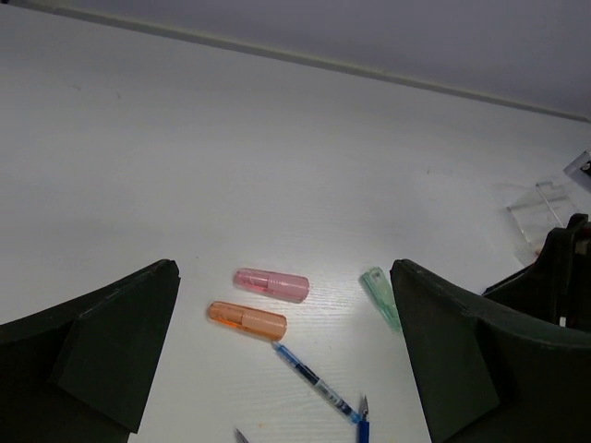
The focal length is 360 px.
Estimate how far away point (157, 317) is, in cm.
12.9
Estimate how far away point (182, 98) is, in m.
0.50
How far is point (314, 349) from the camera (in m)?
0.39
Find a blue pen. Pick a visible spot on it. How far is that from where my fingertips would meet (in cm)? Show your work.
Where the fingertips would meet: pixel (283, 266), depth ~ 14.9 cm
Blue pen: pixel (320, 387), depth ~ 36.9 cm
Forward = object depth - fingertip depth = 36.9 - 14.9 = 22.0 cm
Right of the fingertips ~ 2.9 cm
Down from the fingertips ~ 14.8 cm
Distance = sqrt(forward**2 + right**2 + down**2) = sqrt(22.0**2 + 2.9**2 + 14.8**2) = 26.7 cm
